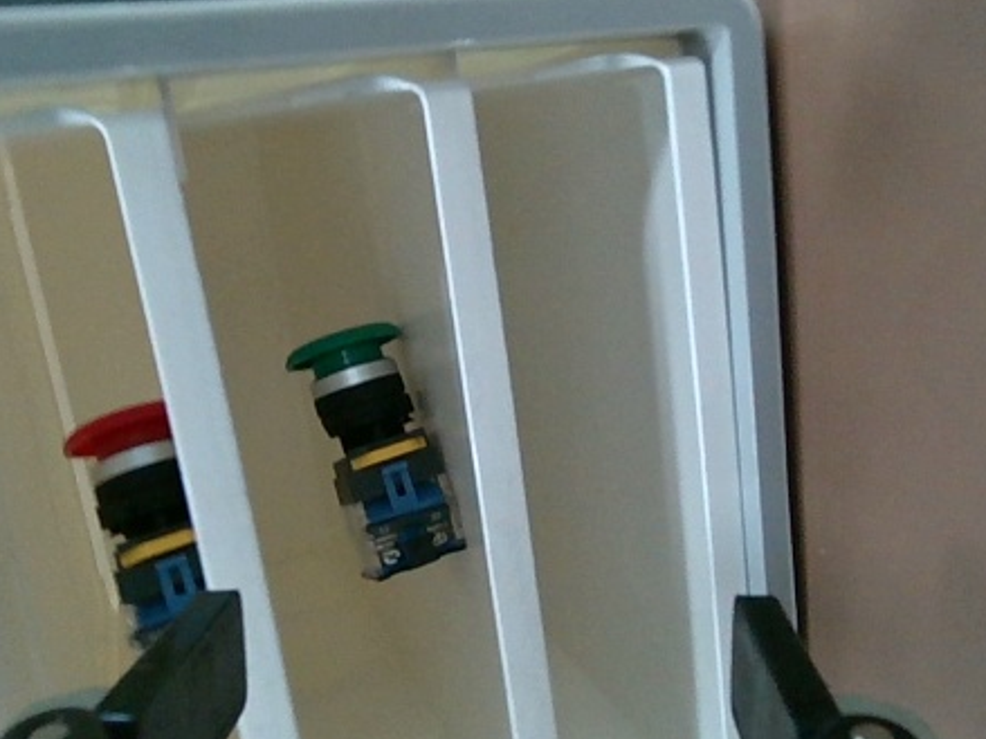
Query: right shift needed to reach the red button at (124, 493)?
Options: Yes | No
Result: No
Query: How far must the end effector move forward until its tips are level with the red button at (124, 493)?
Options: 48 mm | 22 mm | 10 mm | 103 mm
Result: 103 mm
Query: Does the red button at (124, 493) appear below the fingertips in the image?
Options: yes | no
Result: no
